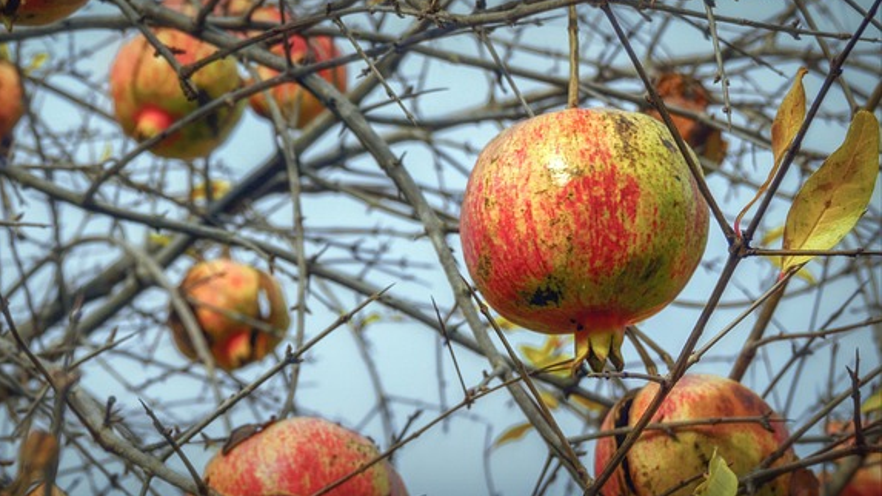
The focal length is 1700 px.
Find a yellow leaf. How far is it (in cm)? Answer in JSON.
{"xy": [782, 134], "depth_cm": 60.7}
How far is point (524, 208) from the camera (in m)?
0.624
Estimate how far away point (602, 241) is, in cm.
61.5
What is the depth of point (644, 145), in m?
0.635
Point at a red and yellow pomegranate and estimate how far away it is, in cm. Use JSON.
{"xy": [584, 224], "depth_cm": 61.6}
